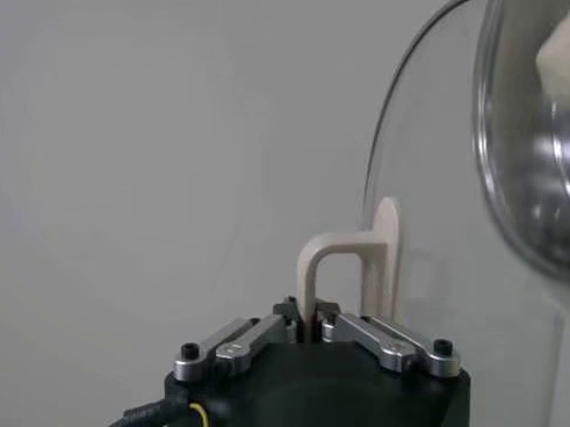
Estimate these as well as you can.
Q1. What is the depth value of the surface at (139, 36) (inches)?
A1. The depth is 21.2 in.

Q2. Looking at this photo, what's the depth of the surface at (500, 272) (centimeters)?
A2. Around 55.7 cm.

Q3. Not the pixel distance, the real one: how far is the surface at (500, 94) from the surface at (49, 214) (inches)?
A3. The distance is about 24.5 in.

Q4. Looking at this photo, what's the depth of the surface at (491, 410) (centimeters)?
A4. The depth is 59.5 cm.

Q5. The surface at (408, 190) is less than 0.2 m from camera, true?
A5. No.

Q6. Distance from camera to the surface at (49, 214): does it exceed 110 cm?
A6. No.

